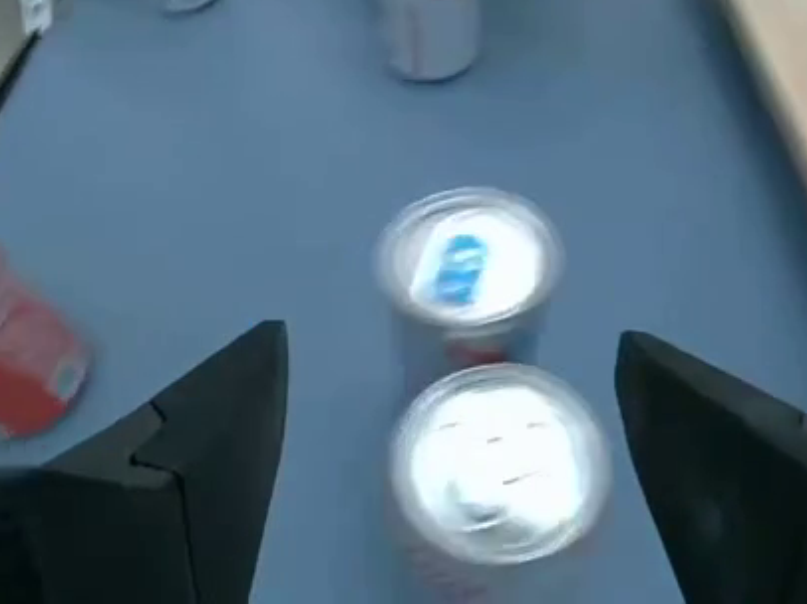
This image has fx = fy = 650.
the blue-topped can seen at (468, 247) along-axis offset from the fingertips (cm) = 9.4
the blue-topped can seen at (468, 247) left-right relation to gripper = right
